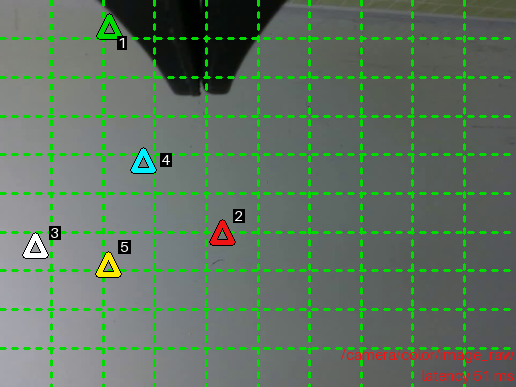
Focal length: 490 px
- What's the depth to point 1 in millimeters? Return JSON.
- {"answer_mm": 786}
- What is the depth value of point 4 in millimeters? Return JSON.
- {"answer_mm": 762}
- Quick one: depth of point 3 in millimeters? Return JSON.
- {"answer_mm": 690}
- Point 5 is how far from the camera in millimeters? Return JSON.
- {"answer_mm": 714}
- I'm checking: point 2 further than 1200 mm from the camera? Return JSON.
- {"answer": false}
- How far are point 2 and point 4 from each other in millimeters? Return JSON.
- {"answer_mm": 170}
